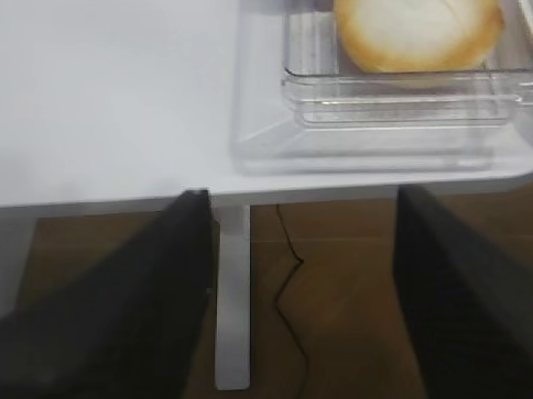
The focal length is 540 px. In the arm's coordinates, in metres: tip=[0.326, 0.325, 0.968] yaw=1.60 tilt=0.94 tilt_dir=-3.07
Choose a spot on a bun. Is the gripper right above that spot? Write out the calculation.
Bun: at (416, 10)
Where the gripper would land: (314, 356)
Error right in the image ≈ 0.063 m
Error up in the image ≈ 0.176 m
Image right, in the arm's axes = (cos(yaw), sin(yaw)) = (cos(1.60), sin(1.60)) = (-0.029, 1.000)
Image up, in the arm's axes = (-sin(yaw), cos(yaw)) = (-1.000, -0.029)
Move = error right × image right + error up × image up = 0.063 × (-0.029, 1.000) + 0.176 × (-1.000, -0.029) = (-0.178, 0.058) m
Target = tip + move = (0.326, 0.325) + (-0.178, 0.058) = (0.148, 0.383) m
Length of the move = √((-0.178)² + 0.058²) = 0.187 m
Lined up (within 0.02 m)? 0.187 ≥ 0.02, so no
